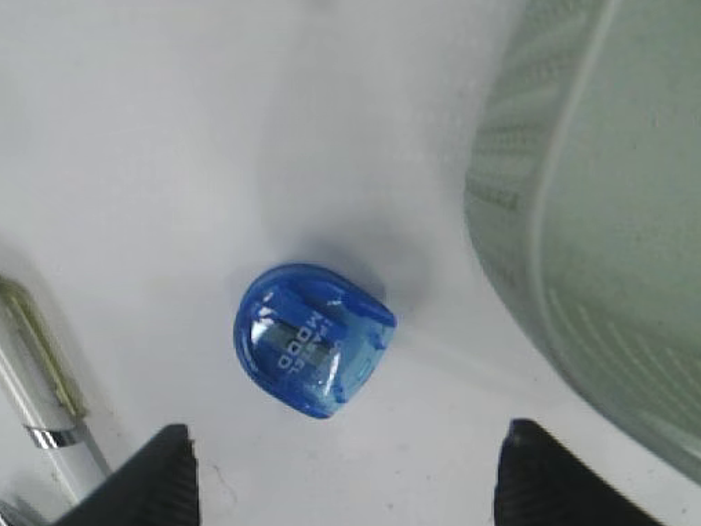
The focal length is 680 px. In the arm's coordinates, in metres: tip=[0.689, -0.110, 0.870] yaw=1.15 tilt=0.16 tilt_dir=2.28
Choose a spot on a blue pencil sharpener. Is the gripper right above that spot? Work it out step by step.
Blue pencil sharpener: pixel (311, 333)
Spot straight below the gripper: (325, 333)
Offset right in the picture ≈ -0.004 m
Offset up in the picture ≈ -0.001 m
Picture right, in the arm's axes = (cos(yaw), sin(yaw)) = (cos(1.15), sin(1.15)) = (0.408, 0.913)
Picture up, in the arm's axes = (-sin(yaw), cos(yaw)) = (-0.913, 0.408)
Move = offset right × picture right + offset up × picture up = -0.004 × (0.408, 0.913) + (-0.001) × (-0.913, 0.408) = (-0.001, -0.004) m
Goal = tip + move = (0.689, -0.110) + (-0.001, -0.004) = (0.688, -0.114) m
Distance to move = √((-0.001)² + (-0.004)²) = 0.004 m
Lined up (within 0.02 m)? 0.004 < 0.02, so yes
